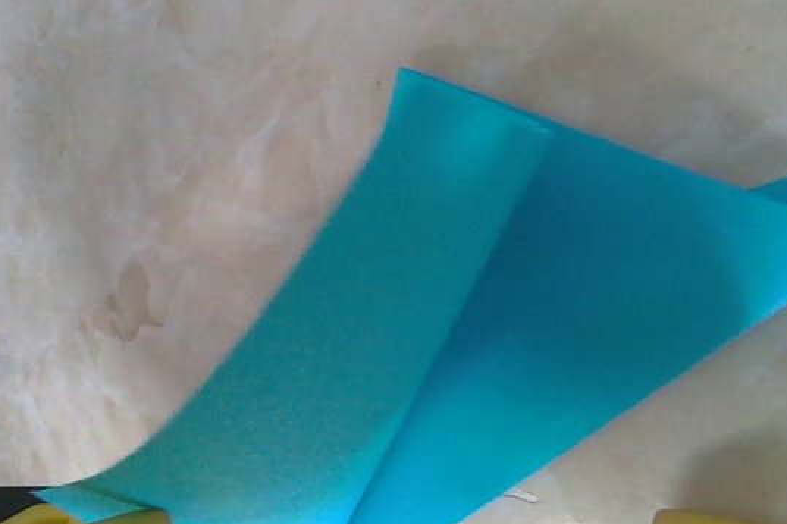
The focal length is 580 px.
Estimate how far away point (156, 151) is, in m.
0.187
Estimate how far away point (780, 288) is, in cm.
8.1
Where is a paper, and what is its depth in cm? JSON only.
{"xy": [516, 275], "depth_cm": 10.5}
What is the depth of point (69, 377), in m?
0.274
